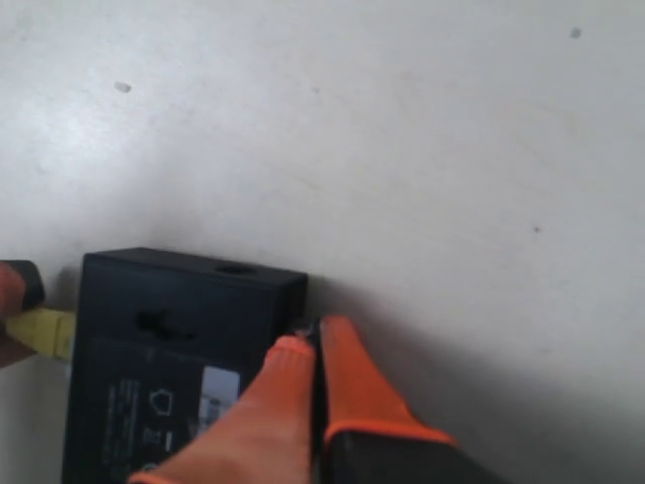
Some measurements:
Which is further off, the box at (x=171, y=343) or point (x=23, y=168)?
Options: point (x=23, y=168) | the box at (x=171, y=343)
point (x=23, y=168)

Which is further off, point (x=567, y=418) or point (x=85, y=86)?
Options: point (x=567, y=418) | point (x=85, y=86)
point (x=85, y=86)

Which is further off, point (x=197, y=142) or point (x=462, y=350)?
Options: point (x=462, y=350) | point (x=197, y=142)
point (x=197, y=142)

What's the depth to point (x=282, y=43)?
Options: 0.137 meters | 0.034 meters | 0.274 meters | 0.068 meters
0.137 meters

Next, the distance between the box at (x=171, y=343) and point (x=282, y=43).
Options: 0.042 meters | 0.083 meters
0.083 meters

